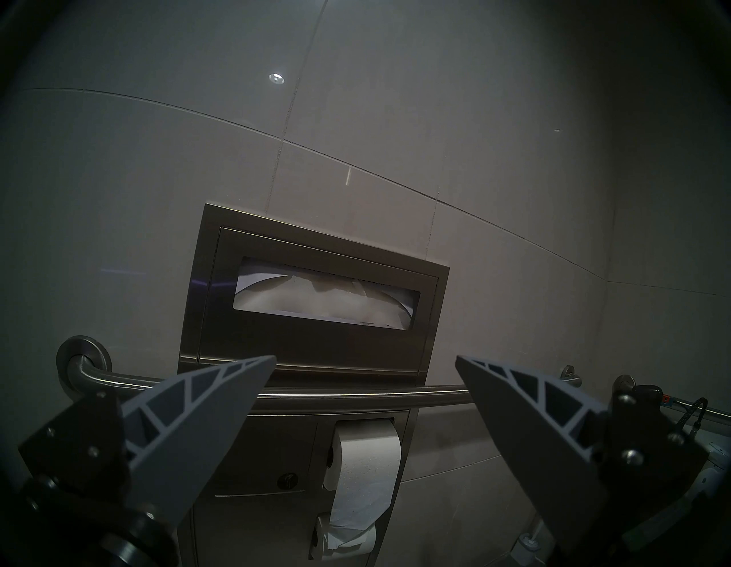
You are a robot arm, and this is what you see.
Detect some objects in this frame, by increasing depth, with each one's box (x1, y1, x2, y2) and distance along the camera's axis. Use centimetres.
white toilet paper roll: [323, 420, 401, 549], 44.3 cm
stainless steel dispenser: [178, 205, 449, 567], 47.1 cm
white toilet paper roll: [310, 514, 376, 561], 47.2 cm

